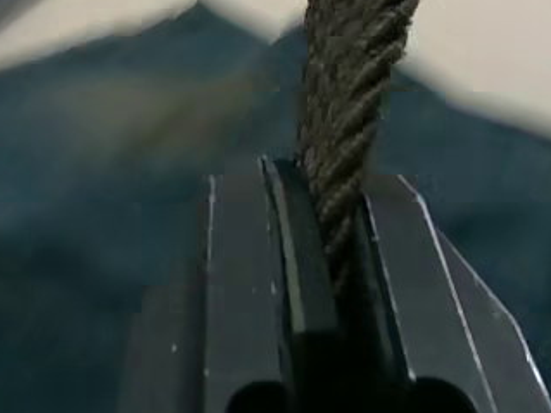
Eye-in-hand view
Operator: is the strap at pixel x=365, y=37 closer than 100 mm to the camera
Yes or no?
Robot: Yes.
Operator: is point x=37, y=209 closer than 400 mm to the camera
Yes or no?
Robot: Yes.
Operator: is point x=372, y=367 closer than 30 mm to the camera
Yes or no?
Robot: No.
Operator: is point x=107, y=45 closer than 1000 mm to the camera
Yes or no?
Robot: Yes.
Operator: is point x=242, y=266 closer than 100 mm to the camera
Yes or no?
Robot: Yes.
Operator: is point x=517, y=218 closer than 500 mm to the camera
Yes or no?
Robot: Yes.
